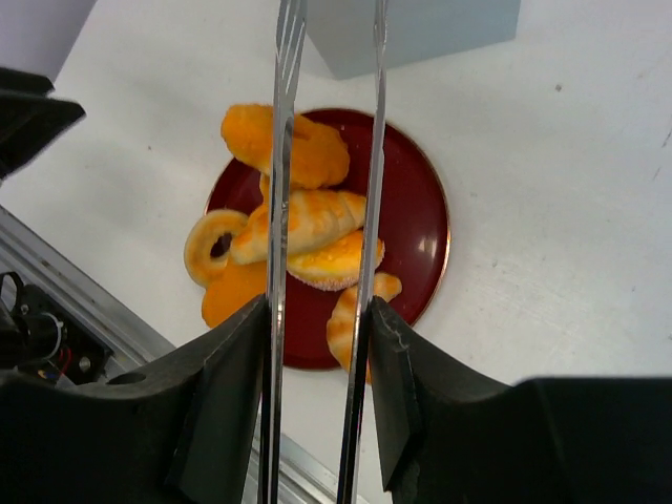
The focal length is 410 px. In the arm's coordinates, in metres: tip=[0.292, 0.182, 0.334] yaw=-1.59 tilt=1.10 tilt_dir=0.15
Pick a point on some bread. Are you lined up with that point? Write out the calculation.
Bread: at (306, 225)
Spot straight below the gripper: (422, 324)
Error right in the picture ≈ -0.097 m
Error up in the picture ≈ 0.092 m
Picture right, in the arm's axes = (cos(yaw), sin(yaw)) = (cos(-1.59), sin(-1.59)) = (-0.019, -1.000)
Picture up, in the arm's axes = (-sin(yaw), cos(yaw)) = (1.000, -0.019)
Move = error right × picture right + error up × picture up = -0.097 × (-0.019, -1.000) + 0.092 × (1.000, -0.019) = (0.094, 0.095) m
Goal = tip + move = (0.292, 0.182) + (0.094, 0.095) = (0.386, 0.277) m
Length of the move = √(0.094² + 0.095²) = 0.134 m
Lined up (within 0.02 m)? 0.134 ≥ 0.02, so no
